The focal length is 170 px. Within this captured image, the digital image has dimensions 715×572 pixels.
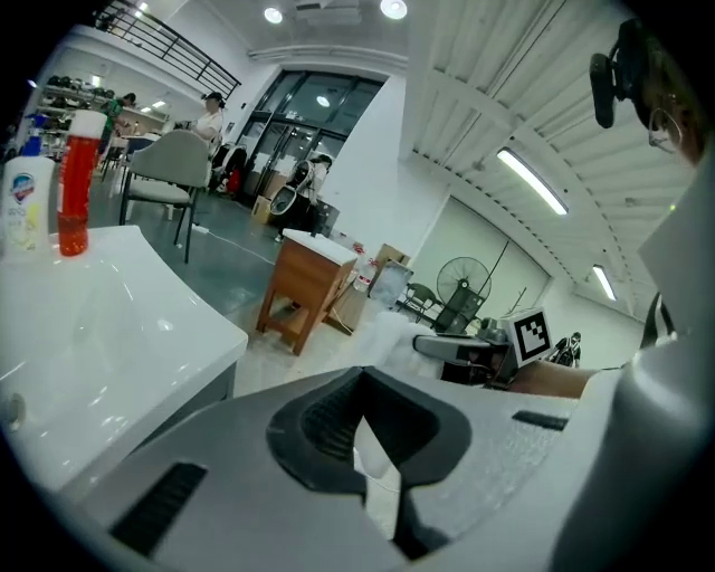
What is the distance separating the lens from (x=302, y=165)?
79.76 inches

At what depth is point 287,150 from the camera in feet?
11.232

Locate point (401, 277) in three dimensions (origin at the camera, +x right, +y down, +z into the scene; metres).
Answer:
(0.762, -0.096, 2.984)

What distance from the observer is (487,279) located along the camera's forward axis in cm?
213.8

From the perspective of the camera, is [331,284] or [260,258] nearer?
[331,284]

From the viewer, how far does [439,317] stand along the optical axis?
320.1cm

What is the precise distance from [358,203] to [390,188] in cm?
72.0

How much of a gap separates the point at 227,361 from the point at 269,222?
3529mm

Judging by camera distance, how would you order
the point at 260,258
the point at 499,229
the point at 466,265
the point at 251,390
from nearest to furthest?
the point at 251,390, the point at 260,258, the point at 466,265, the point at 499,229

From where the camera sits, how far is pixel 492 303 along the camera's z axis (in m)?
3.314

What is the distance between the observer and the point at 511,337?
16.6cm

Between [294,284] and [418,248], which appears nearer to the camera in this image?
[294,284]

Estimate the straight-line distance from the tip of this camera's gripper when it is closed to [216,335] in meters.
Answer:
0.178

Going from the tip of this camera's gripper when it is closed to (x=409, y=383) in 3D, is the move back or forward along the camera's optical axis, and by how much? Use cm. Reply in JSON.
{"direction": "back", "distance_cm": 3.1}

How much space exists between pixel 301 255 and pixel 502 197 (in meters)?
3.712

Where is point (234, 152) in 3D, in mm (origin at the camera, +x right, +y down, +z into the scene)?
(-3165, -3305, 3032)

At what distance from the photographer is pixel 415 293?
3069 millimetres

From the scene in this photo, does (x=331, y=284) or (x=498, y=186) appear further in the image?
(x=498, y=186)

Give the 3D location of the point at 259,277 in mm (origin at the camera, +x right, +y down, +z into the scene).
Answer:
(-819, -44, 1272)

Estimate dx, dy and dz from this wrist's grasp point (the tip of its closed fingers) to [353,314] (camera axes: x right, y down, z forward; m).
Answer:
(-0.075, 0.320, 1.856)

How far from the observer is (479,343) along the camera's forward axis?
0.187m

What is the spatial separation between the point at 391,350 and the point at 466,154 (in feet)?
10.654

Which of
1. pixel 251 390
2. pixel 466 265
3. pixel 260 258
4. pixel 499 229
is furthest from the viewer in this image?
pixel 499 229

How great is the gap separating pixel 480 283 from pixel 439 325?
1.337m

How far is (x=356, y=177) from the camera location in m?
3.094

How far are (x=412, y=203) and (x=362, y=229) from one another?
1.131 metres

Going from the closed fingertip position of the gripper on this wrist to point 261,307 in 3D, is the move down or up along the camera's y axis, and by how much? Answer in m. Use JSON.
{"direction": "down", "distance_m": 0.120}
